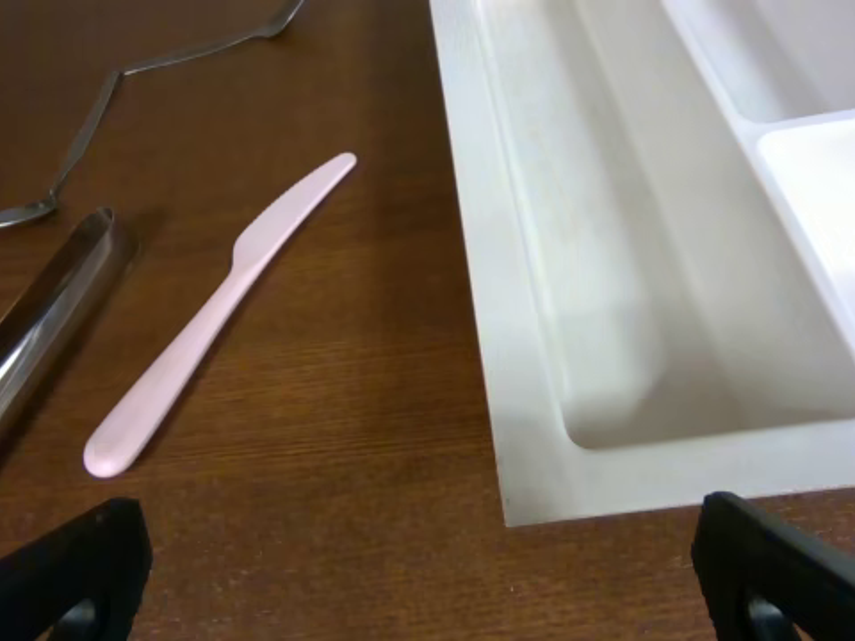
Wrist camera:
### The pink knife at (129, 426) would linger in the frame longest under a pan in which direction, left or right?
left

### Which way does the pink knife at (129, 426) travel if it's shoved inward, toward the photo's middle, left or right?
right

